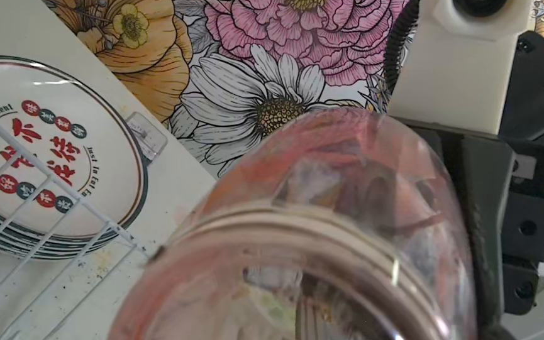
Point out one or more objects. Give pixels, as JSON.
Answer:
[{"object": "pink tumbler", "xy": [285, 339]}]

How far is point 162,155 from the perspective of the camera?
628 mm

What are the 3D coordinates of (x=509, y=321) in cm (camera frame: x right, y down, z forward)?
(24.5, 14.3, 43.1)

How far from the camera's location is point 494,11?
0.483 feet

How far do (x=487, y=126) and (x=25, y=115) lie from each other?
1.409 ft

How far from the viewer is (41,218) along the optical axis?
1.299ft

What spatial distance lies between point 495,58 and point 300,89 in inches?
21.16

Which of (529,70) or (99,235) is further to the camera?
(99,235)

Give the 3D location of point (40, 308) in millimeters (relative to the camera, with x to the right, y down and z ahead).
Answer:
(-189, 104, 393)

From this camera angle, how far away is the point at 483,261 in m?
0.120

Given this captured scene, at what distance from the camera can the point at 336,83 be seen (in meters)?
0.674

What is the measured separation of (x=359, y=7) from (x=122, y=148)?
1.259 ft

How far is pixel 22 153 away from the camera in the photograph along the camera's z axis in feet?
1.152

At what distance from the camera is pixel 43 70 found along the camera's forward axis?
47.1 cm

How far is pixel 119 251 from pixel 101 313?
68 millimetres

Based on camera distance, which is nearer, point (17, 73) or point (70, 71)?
point (17, 73)

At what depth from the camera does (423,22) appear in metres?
0.160

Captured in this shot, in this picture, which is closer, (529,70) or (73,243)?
(529,70)
